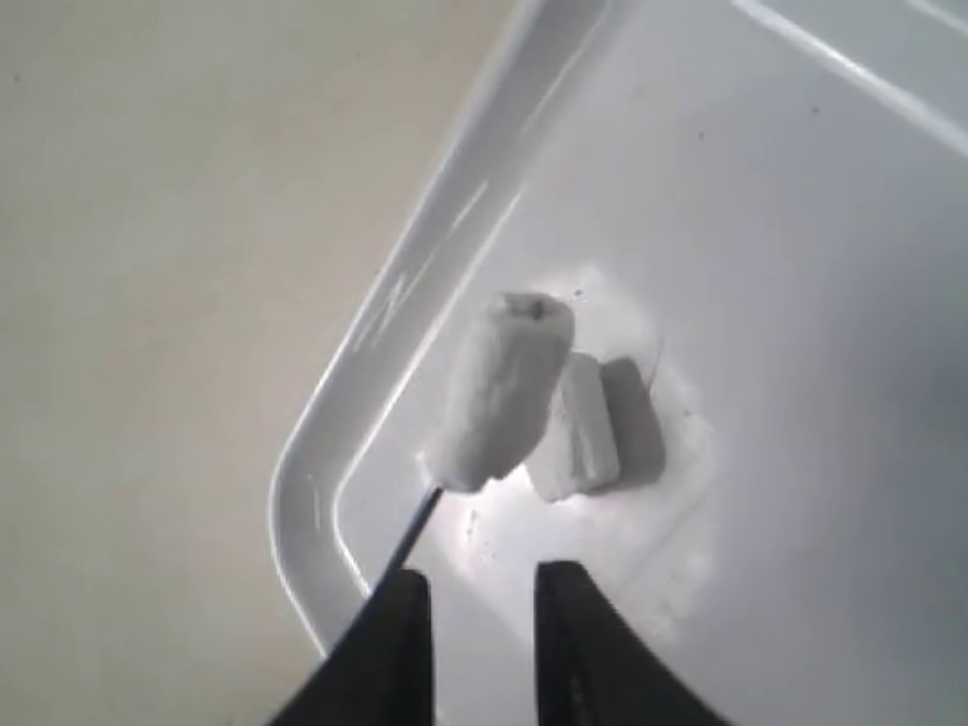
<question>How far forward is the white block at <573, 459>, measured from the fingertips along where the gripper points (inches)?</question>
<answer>2.1 in.</answer>
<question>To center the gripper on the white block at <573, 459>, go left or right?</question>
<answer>Right.</answer>
